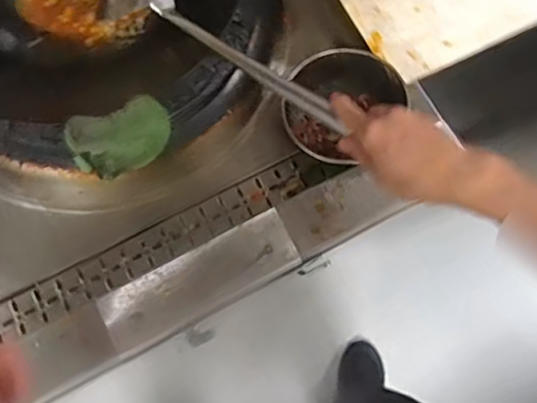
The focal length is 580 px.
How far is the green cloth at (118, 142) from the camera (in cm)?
64.6
